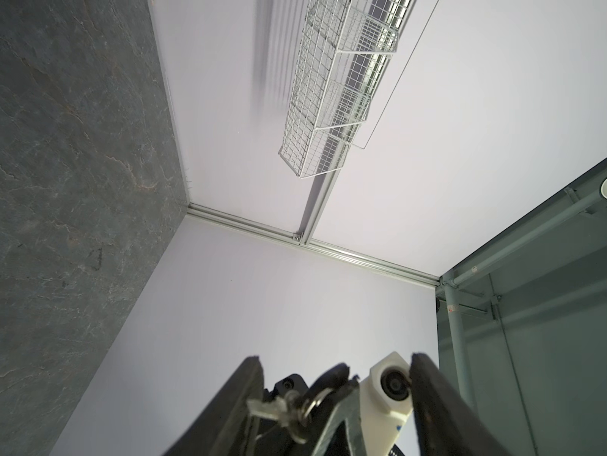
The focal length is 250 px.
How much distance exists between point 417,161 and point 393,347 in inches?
22.43

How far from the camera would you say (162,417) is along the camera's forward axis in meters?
0.630

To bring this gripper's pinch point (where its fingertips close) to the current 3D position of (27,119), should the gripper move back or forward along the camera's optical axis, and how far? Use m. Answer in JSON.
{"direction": "forward", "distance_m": 0.223}

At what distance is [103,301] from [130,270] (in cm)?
7.8

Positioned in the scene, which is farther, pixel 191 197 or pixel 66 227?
pixel 191 197

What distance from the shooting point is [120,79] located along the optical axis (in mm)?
426

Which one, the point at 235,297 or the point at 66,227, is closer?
the point at 66,227

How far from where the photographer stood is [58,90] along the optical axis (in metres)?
0.340

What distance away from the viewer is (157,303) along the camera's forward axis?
2.422 ft

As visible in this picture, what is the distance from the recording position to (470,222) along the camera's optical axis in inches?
27.31

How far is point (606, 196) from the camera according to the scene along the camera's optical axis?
1240mm

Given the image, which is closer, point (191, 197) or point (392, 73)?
point (392, 73)

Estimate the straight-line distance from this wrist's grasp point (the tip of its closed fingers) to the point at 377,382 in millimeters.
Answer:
113

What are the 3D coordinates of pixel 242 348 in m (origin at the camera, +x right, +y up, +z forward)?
(-0.164, -0.311, 0.733)

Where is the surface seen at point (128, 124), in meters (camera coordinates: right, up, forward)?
(-0.296, 0.166, 0.471)

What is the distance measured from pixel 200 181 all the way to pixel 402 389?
776 millimetres

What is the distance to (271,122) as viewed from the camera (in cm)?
60.5

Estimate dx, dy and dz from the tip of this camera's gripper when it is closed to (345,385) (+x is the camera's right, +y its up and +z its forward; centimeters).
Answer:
(0.7, -0.9, 0.8)

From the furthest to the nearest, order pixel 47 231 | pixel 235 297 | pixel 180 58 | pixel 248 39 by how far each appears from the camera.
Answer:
pixel 235 297
pixel 180 58
pixel 248 39
pixel 47 231

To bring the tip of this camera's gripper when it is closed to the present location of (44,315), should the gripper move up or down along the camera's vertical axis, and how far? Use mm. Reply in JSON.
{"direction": "down", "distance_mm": 69}

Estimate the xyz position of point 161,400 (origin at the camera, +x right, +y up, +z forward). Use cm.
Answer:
(-32.7, -37.6, 64.3)

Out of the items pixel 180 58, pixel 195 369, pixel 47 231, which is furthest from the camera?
pixel 195 369

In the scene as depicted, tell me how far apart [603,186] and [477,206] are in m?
1.364

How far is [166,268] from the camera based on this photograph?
2.581 ft

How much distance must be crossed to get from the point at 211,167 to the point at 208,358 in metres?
0.481

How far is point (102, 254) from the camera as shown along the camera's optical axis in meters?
0.508

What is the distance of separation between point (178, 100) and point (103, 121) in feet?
0.718
